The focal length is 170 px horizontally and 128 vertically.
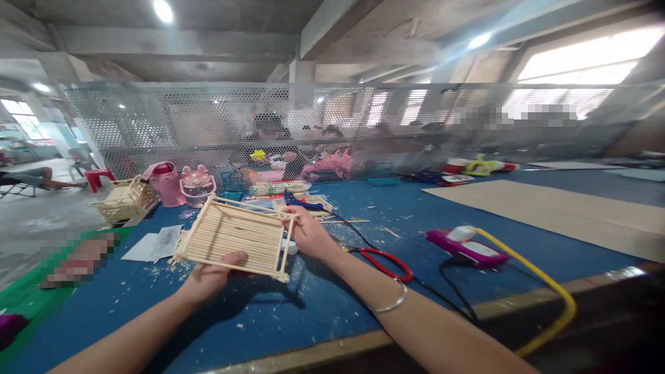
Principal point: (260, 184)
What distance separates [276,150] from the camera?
1.096m

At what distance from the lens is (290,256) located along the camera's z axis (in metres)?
0.346

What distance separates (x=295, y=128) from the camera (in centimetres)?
369.4

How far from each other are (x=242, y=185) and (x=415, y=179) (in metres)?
0.779

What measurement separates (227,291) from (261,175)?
2.124 feet

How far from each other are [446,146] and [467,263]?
5.400 feet

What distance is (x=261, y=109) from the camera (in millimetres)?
5158

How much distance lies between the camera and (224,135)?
24.224 feet

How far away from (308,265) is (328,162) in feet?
2.261

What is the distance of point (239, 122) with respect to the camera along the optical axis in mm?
6210

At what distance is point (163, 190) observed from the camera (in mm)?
562

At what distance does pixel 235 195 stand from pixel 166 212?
25.1cm

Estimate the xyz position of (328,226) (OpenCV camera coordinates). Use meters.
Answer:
(0.183, 0.151, 0.445)

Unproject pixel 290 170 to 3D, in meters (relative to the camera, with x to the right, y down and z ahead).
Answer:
(0.139, -0.084, 0.772)

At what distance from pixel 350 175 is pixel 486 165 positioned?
62.5cm

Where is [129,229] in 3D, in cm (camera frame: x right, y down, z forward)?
(-39.1, 17.8, 49.1)

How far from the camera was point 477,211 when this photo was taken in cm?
48.6

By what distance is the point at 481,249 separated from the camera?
315mm
